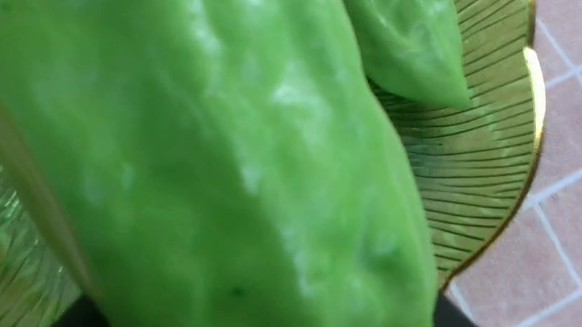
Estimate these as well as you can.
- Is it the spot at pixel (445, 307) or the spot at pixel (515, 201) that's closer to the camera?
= spot at pixel (445, 307)
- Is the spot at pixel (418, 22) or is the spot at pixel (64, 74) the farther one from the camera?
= spot at pixel (418, 22)
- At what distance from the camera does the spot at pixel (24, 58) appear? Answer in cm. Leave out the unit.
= 6.8
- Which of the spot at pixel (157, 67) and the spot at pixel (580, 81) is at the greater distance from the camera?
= spot at pixel (580, 81)
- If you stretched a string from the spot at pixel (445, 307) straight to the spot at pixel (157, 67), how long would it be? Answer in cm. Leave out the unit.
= 5.6
